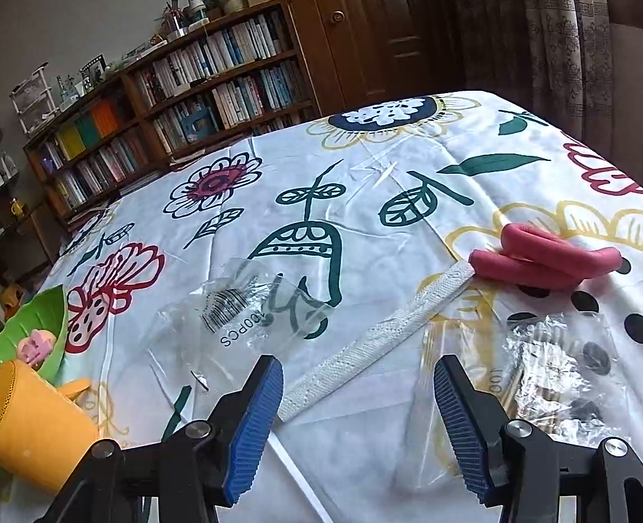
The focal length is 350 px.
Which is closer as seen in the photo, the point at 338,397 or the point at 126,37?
the point at 338,397

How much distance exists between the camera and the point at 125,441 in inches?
6.94

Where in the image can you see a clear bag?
[258, 309]

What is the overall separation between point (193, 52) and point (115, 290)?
1447mm

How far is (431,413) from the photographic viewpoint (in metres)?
0.144

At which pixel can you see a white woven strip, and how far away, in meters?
(376, 343), 0.182 meters

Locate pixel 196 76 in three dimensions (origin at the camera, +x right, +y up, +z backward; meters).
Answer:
(-0.601, 0.855, -1.369)

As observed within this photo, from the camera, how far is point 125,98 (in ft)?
4.502

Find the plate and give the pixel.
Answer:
(31,320)

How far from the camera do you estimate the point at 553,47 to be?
33.85 inches

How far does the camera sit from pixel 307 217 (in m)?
0.296

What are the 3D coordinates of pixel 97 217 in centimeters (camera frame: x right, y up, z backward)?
(-42.8, 8.5, -55.3)

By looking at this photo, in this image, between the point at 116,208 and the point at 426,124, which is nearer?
the point at 426,124

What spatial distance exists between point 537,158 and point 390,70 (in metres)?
1.558

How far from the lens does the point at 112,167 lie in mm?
1559

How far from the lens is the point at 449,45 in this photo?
1.462m

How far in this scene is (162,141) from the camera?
1.514 m

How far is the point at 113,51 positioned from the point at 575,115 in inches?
82.48

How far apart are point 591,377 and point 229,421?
0.162 metres

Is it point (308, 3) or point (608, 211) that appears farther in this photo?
point (308, 3)
